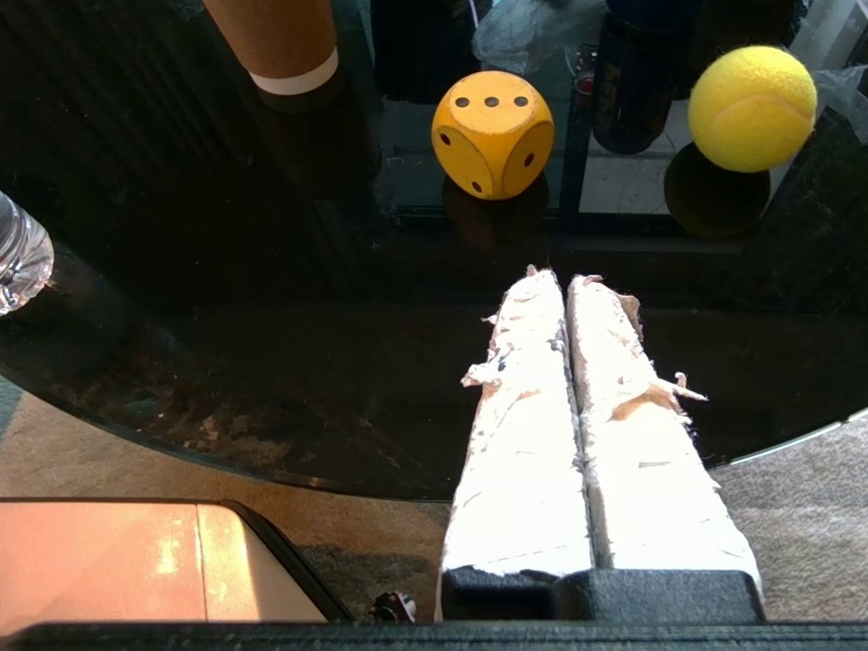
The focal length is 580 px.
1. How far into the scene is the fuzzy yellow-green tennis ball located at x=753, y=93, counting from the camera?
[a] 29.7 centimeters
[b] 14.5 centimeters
[a]
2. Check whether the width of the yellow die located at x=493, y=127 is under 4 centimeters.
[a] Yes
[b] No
[b]
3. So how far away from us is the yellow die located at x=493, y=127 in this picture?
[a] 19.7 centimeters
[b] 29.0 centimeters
[b]
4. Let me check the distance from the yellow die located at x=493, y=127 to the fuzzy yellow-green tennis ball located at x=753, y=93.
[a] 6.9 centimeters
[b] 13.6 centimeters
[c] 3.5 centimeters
[b]
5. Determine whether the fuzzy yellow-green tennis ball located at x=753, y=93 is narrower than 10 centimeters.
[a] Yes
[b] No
[a]
